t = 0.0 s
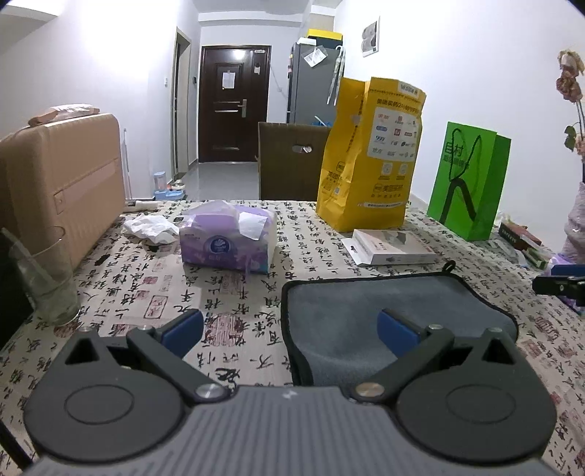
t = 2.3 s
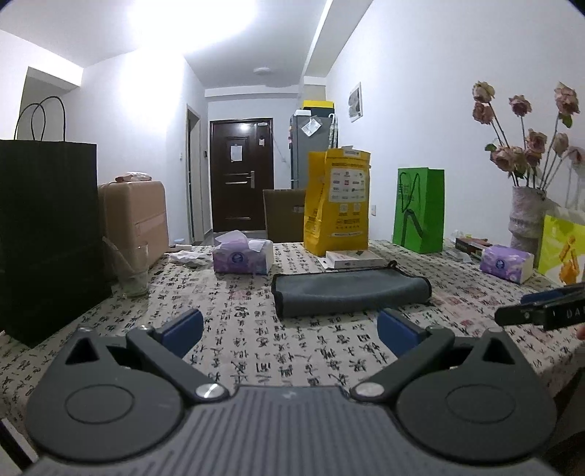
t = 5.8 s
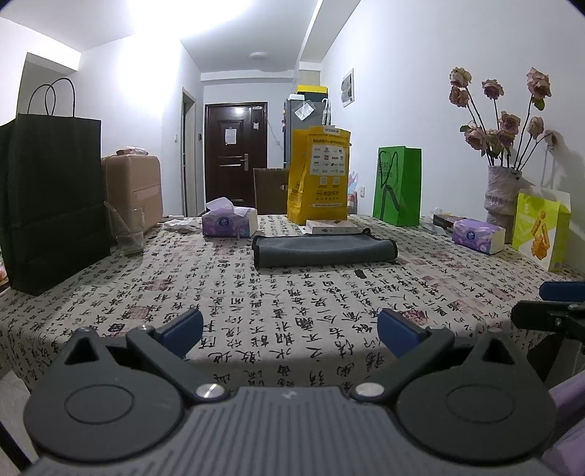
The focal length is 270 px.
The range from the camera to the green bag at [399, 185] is 85.5 cm.
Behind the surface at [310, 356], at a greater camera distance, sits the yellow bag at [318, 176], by 54.6 cm.
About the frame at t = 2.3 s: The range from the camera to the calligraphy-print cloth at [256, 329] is 40.5 cm.
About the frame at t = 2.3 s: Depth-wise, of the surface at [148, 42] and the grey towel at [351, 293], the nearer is the grey towel at [351, 293].
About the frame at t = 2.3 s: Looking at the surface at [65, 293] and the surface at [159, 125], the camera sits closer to the surface at [65, 293].
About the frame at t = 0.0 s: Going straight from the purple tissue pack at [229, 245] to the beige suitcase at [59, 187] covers 27.3 cm.
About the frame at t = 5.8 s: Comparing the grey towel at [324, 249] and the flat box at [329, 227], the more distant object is the flat box.
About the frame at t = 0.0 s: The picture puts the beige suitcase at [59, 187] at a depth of 27.4 cm.
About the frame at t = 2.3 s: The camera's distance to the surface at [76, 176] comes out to 38.5 cm.
